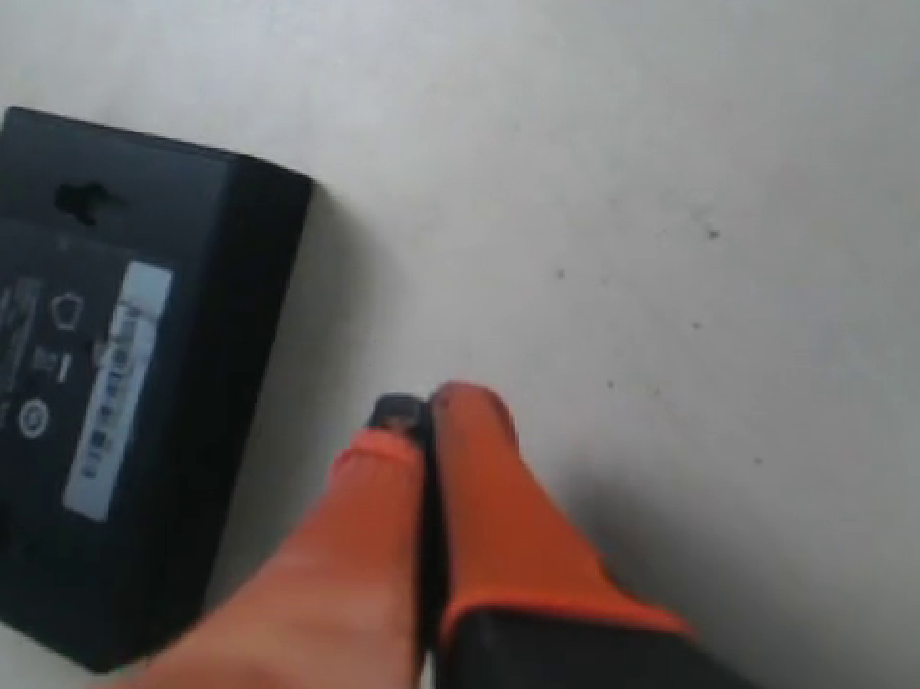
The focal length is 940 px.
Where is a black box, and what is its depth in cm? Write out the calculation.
Position in the image: (72, 461)
Edge pixels: (25, 632), (161, 140)
Size in the image = √((161 − 25)² + (632 − 140)²) = 510 px
Actual size ≈ 8.0 cm
Depth = focal length × actual size ÷ size in the image = 940 × 8.0 ÷ 510 = 14.7 cm
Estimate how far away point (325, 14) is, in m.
0.18
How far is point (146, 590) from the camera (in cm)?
14.6
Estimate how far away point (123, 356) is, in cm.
15.0
